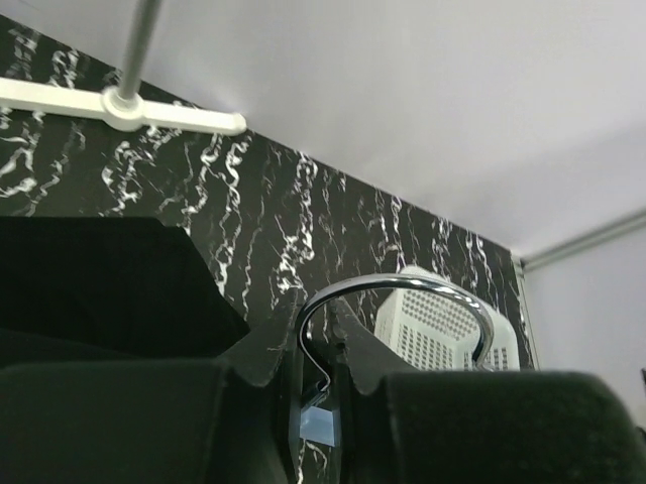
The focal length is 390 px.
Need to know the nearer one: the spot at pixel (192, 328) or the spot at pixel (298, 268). spot at pixel (192, 328)
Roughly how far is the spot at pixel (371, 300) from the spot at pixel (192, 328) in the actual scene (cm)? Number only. 31.1
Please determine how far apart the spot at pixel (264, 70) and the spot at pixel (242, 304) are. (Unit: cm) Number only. 35.4
